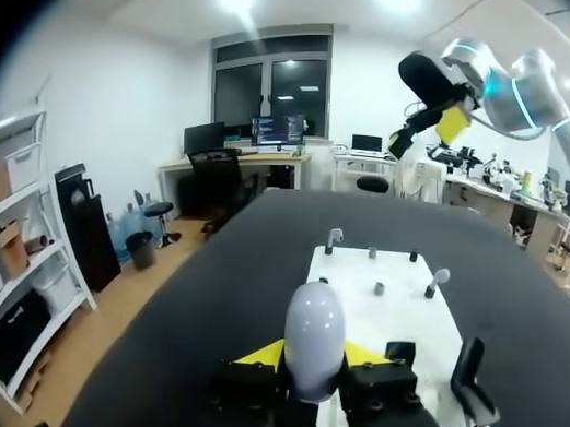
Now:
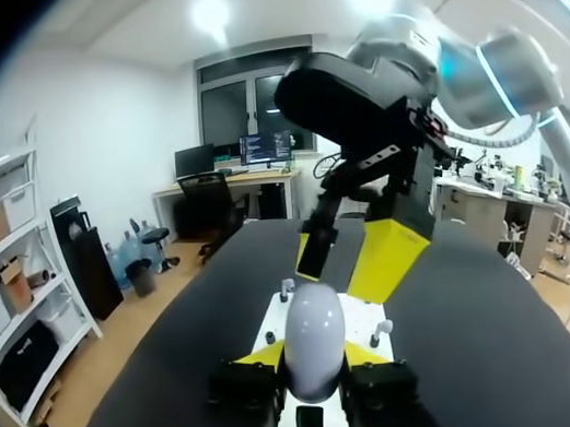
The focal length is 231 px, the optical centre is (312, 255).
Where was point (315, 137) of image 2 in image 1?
[328, 125]
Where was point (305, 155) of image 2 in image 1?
[316, 142]
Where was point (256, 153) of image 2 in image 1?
[268, 135]
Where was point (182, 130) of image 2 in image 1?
[192, 107]
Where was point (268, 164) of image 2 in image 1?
[279, 147]
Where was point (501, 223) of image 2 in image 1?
[506, 225]
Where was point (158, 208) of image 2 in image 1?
[162, 182]
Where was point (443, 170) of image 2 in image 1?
[454, 168]
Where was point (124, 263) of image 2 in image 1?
[124, 235]
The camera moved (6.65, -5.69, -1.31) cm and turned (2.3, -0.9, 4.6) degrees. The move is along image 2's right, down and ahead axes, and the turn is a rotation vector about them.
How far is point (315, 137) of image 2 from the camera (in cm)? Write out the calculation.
Same point in image 1: (328, 125)
Lens distortion: too large to triangulate
Depth: about 251.5 cm
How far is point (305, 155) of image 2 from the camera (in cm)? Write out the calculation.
Same point in image 1: (316, 142)
Lens distortion: too large to triangulate
Depth: about 249.8 cm
